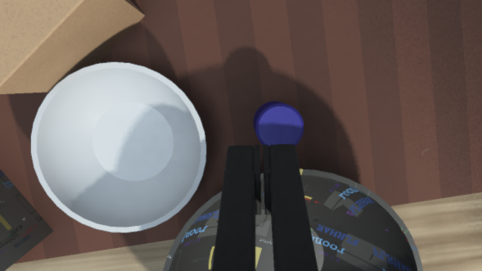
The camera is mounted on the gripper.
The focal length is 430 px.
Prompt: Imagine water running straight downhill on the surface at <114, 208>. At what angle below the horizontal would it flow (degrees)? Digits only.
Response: 60

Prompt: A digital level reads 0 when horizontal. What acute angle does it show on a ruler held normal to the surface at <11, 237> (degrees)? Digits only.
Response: 0

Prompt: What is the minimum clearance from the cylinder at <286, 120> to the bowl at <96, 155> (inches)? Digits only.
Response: 1

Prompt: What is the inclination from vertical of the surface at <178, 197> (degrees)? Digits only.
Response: 16

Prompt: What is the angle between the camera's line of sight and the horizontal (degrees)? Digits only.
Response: 83

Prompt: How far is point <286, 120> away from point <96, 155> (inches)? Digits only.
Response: 5

